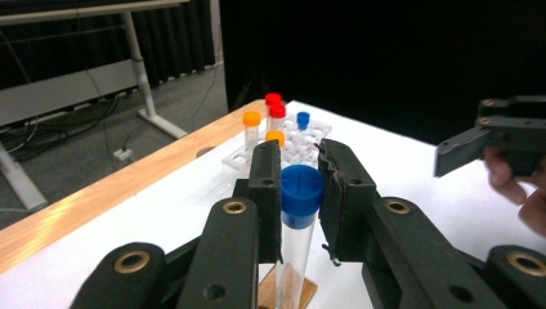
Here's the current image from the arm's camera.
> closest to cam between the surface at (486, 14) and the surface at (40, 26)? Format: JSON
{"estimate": "surface at (486, 14)"}
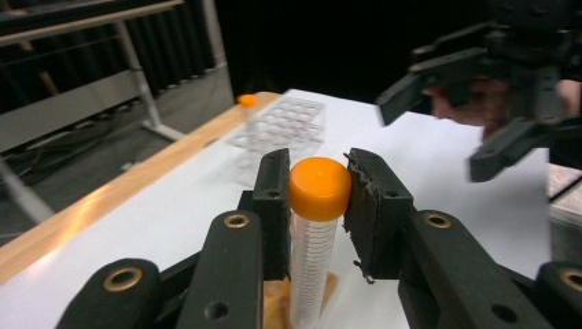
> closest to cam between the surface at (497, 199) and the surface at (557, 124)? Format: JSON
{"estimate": "surface at (557, 124)"}
